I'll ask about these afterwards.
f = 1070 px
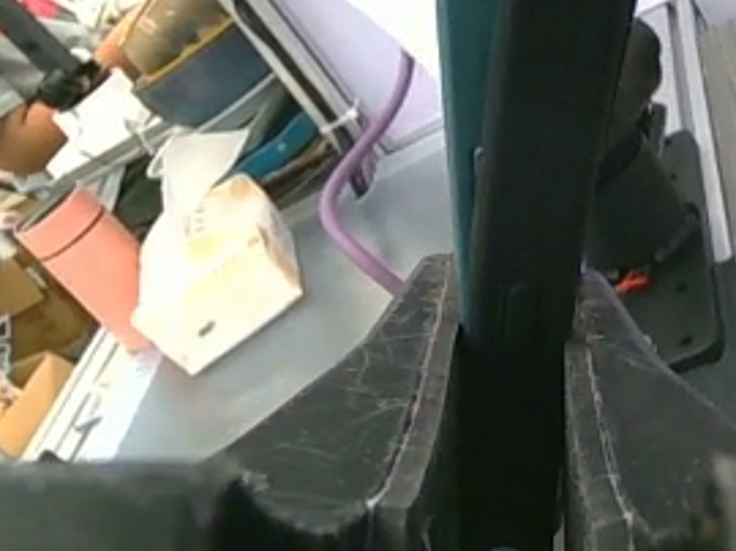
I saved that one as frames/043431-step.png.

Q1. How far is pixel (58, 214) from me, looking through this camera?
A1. Somewhere near 85.2 cm.

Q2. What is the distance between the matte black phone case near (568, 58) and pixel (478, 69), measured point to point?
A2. About 0.9 cm.

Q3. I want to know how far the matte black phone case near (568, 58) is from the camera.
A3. Approximately 9.5 cm.

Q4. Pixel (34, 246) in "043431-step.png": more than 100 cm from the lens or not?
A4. no

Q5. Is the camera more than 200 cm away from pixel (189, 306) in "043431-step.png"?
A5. no

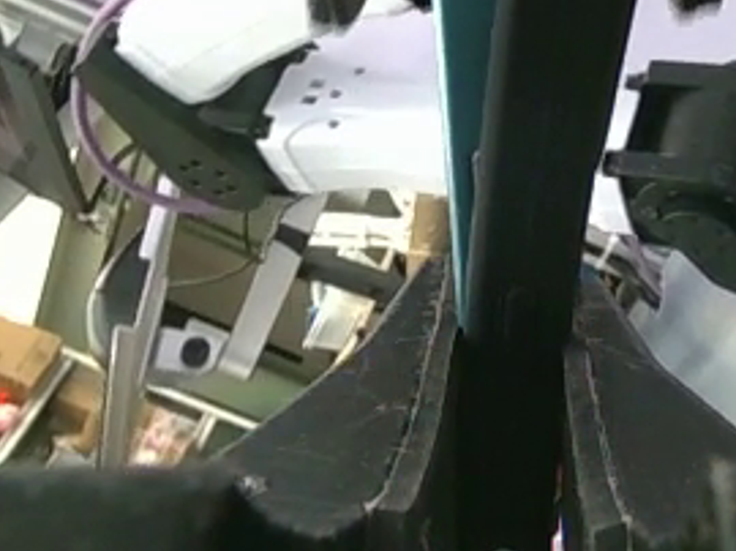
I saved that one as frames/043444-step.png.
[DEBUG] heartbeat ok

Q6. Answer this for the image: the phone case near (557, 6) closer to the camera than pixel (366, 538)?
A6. no

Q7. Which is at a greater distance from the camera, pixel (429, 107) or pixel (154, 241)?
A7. That's pixel (154, 241).

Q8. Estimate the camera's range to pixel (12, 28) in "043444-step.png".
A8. Looks like 87.6 cm.

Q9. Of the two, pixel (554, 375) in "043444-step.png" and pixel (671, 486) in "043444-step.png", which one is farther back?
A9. Looks like pixel (554, 375) in "043444-step.png".

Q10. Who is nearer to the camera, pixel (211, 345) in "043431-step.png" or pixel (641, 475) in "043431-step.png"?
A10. Pixel (641, 475) in "043431-step.png", I think.

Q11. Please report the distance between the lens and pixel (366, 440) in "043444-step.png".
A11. Roughly 8.7 cm from the viewpoint.

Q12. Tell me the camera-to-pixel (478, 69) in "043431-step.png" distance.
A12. 9.9 cm.

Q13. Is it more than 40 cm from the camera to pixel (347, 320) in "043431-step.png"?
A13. yes

